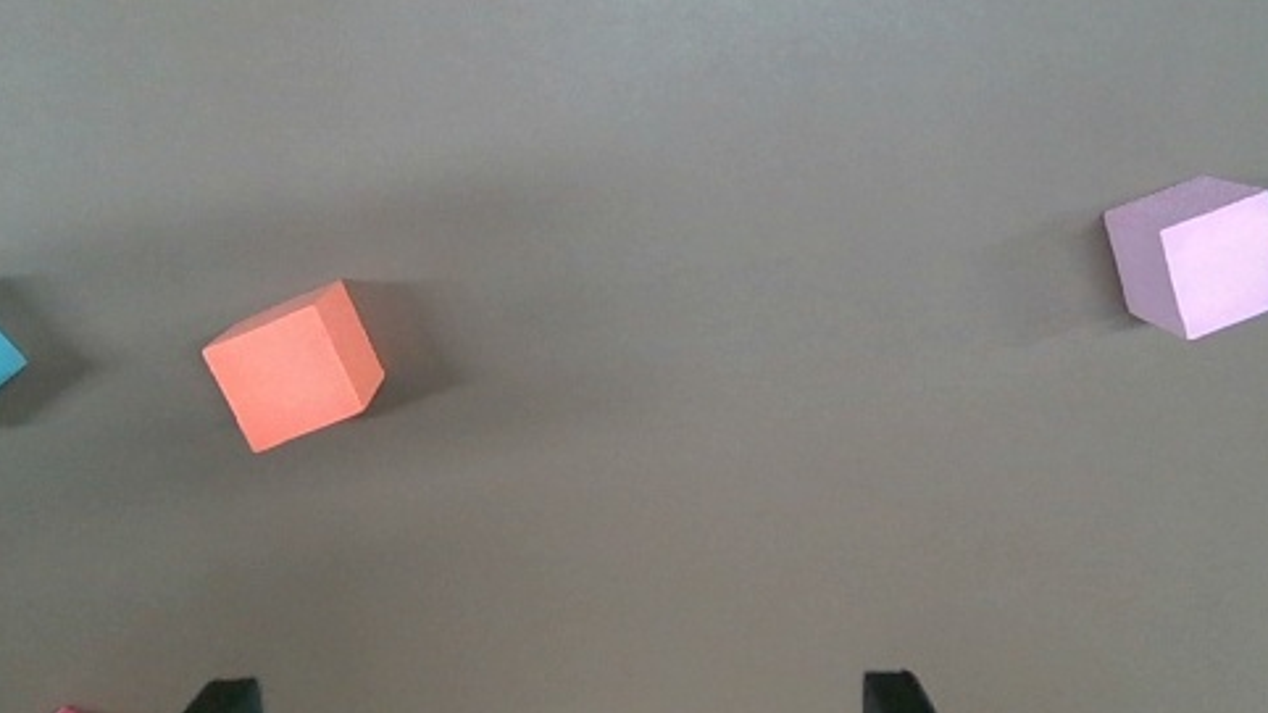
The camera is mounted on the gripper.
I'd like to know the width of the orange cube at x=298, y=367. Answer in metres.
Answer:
about 0.075 metres
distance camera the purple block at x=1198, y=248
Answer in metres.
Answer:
about 0.506 metres
